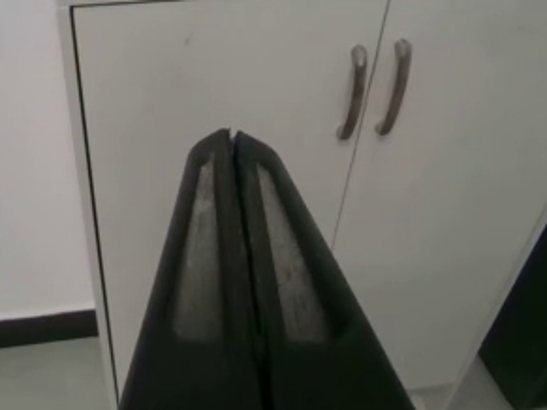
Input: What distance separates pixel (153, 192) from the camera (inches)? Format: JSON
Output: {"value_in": 26.9}
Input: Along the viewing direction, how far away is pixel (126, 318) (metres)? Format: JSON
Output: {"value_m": 0.844}
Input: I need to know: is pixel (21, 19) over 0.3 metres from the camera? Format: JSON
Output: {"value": true}
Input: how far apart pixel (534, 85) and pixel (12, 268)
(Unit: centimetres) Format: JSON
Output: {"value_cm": 89.5}
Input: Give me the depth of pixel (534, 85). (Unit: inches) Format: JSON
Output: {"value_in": 28.3}
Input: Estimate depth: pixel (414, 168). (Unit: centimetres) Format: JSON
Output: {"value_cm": 76.6}
